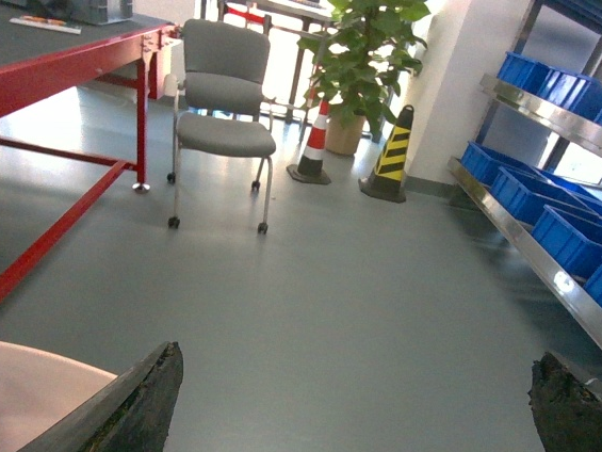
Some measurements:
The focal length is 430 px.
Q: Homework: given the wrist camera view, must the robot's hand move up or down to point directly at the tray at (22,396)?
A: Direction: down.
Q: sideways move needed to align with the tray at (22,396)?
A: I'd say 0.181 meters left.
